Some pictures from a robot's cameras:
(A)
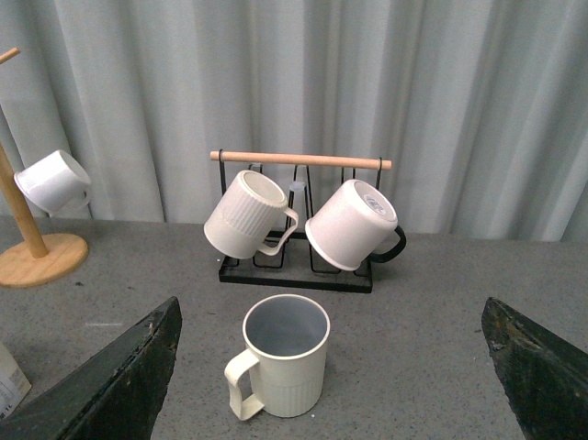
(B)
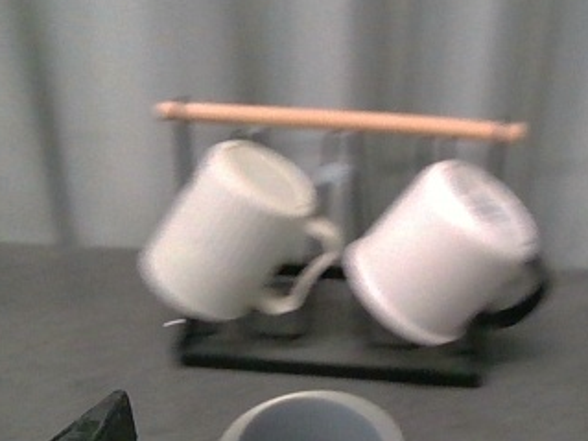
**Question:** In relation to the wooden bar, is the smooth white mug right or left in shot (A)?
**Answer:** right

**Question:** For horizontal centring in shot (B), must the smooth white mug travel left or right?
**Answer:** left

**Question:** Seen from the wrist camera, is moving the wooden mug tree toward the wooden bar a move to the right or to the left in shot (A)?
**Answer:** right

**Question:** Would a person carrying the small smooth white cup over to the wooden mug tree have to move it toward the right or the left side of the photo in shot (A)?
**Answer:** left

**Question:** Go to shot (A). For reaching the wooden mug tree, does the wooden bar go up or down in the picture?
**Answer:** down

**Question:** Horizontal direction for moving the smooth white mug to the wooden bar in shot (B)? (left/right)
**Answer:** left

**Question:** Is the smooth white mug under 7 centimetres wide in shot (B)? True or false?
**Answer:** false

